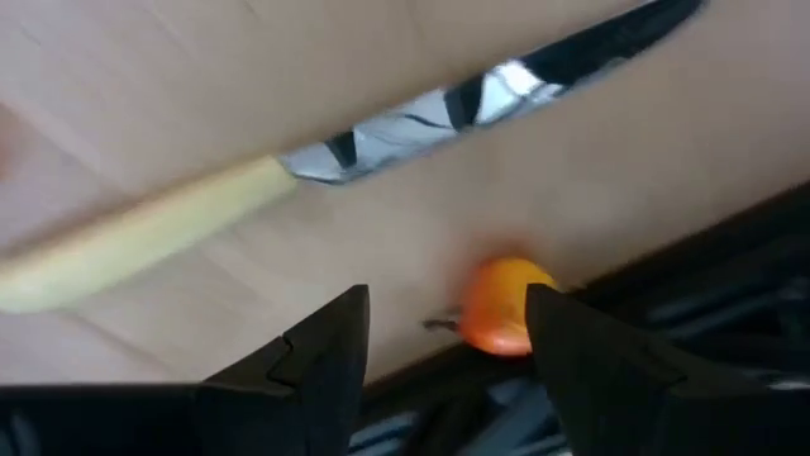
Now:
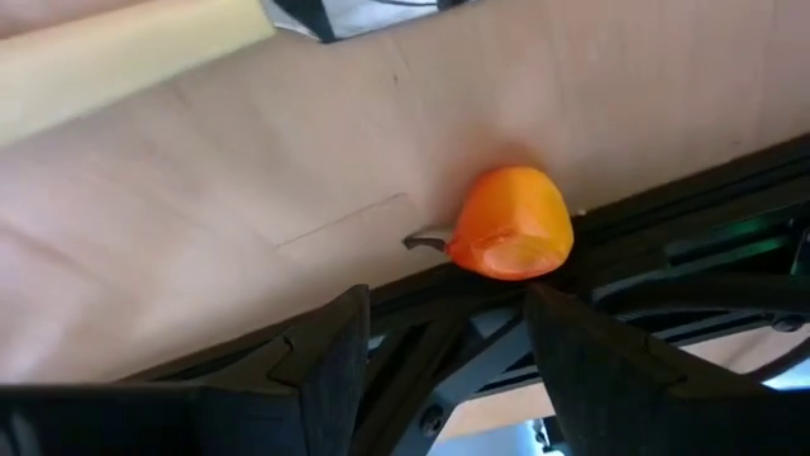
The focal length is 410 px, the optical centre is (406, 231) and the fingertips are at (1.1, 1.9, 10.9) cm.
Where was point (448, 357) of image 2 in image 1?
[474, 423]
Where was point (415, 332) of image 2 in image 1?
[441, 410]
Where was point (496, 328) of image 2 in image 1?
[512, 395]
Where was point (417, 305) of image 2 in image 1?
[439, 381]
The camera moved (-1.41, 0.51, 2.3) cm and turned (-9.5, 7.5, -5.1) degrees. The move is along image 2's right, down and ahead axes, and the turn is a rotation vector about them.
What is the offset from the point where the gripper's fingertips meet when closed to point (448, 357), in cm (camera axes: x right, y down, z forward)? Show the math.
Match in image 1: (474, 423)
Lens distortion: small
Without the rotation = (474, 423) rotated by (9.5, -7.5, 5.1) degrees = (404, 346)
Shift in x = 404 − 448 = -44 px
Pixels from centre = 404 − 406 = -2 px
Depth = (focal length × move right − pixels from centre × move ahead) / shift = (410 × (-1.41) − (-2) × 2.3) / (-44) = (-578.1 − (-4.6)) / (-44) = -573.5 / (-44) = 13.0 cm
Right of the camera = (x − centre x) × depth / focal length = (448 − 406) × 13.0 / 410 = 1.3 cm
Down from the camera = (y − centre y) × depth / focal length = (357 − 231) × 13.0 / 410 = 4.0 cm
Offset = (right, down, depth) − fingertips = (1.3, 4.0, 13.0) − (1.1, 1.9, 10.9) = (0.2, 2.1, 2.1) cm
If I closed now, would that point be between the fingertips? no
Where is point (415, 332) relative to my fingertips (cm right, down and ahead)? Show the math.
Match in image 1: (441, 410)
Lens distortion: small
Without the rotation = (441, 410) rotated by (9.5, -7.5, 5.1) degrees = (374, 334)
Shift in x = 374 − 415 = -41 px
Pixels from centre = 374 − 406 = -32 px
Depth = (focal length × move right − pixels from centre × move ahead) / shift = (410 × (-1.41) − (-32) × 2.3) / (-41) = (-578.1 − (-73.6)) / (-41) = -504.5 / (-41) = 12.3 cm
Right of the camera = (x − centre x) × depth / focal length = (415 − 406) × 12.3 / 410 = 0.3 cm
Down from the camera = (y − centre y) × depth / focal length = (332 − 231) × 12.3 / 410 = 3.0 cm
Offset = (right, down, depth) − fingertips = (0.3, 3.0, 12.3) − (1.1, 1.9, 10.9) = (-0.8, 1.1, 1.4) cm
If I closed now, would that point be between the fingertips? maybe
